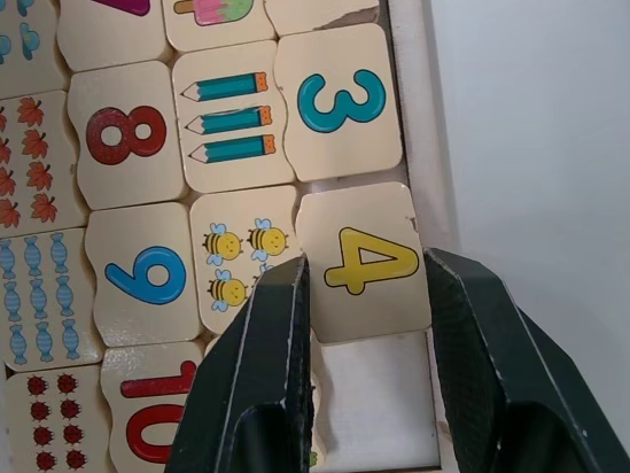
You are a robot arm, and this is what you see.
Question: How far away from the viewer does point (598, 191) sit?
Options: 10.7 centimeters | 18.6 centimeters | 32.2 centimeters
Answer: 10.7 centimeters

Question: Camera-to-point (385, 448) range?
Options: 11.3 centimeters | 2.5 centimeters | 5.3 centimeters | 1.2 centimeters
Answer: 11.3 centimeters

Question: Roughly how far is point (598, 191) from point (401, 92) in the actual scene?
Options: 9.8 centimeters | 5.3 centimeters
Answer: 5.3 centimeters

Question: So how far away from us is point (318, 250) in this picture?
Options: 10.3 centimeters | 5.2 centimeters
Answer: 10.3 centimeters

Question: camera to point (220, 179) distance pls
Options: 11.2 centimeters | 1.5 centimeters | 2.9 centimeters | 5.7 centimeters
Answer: 11.2 centimeters

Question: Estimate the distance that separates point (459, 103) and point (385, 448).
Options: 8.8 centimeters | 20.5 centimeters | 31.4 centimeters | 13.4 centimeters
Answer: 8.8 centimeters

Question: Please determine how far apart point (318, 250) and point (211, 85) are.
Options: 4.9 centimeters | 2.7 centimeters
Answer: 4.9 centimeters

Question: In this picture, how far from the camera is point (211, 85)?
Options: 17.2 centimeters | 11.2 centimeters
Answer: 11.2 centimeters

